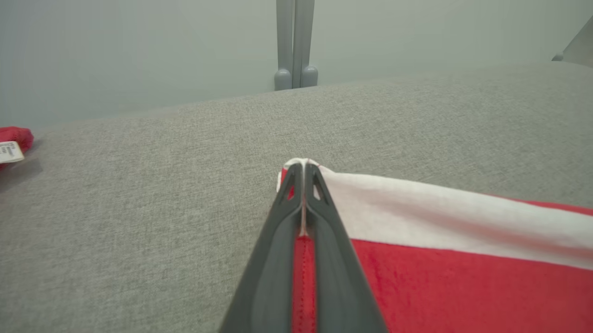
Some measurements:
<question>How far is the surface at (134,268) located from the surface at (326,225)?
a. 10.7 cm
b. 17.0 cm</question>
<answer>a</answer>
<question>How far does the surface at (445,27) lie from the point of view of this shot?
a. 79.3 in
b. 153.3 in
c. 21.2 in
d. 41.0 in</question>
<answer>c</answer>
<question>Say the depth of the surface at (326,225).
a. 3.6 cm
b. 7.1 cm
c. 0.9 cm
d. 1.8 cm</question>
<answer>b</answer>
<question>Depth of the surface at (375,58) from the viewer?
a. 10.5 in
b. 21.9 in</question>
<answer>b</answer>
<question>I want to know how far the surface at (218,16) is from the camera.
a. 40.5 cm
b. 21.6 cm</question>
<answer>a</answer>
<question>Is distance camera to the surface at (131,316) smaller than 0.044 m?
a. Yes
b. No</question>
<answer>b</answer>
